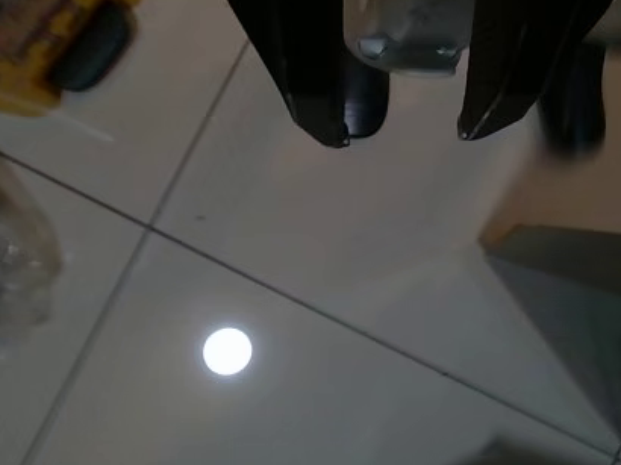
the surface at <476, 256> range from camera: 66.0 cm.
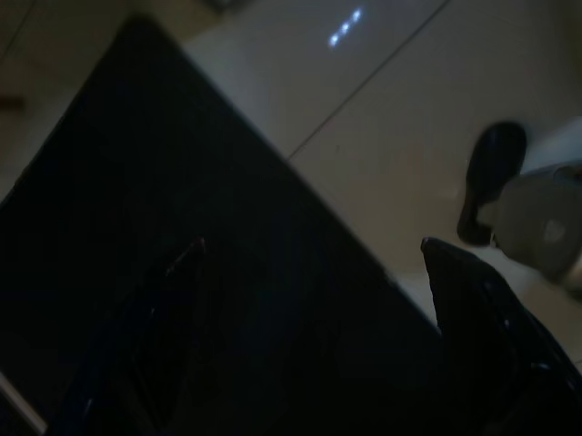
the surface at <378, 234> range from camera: 60.9 cm.
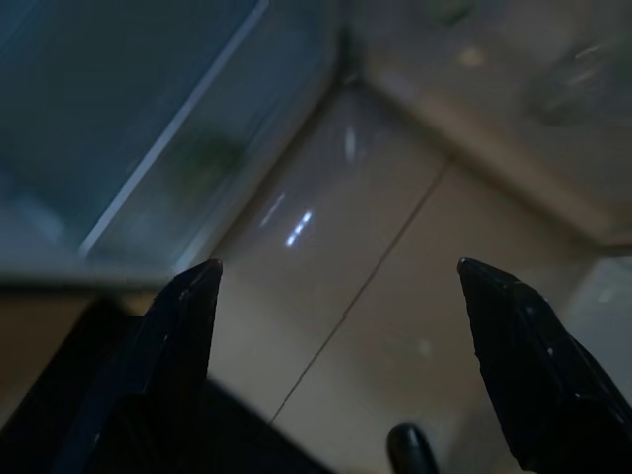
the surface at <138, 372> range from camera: 6.6 cm.
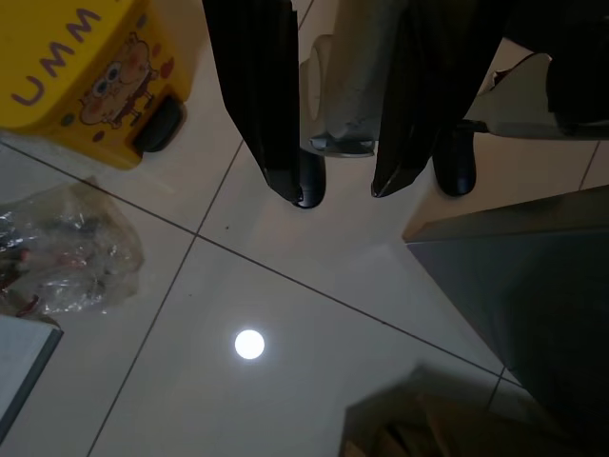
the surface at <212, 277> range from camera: 63.1 cm.
